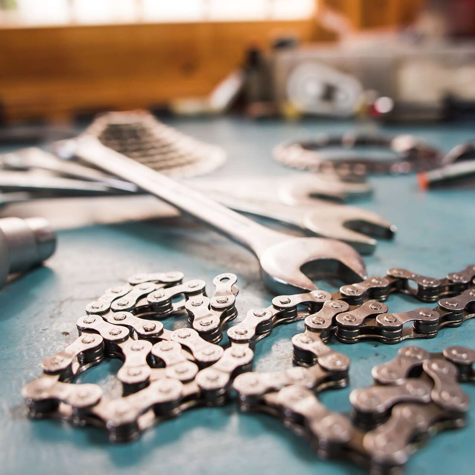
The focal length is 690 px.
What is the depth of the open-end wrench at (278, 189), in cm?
37.5
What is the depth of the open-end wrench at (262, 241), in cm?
26.4
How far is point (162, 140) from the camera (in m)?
0.475
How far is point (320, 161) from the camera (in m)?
0.483
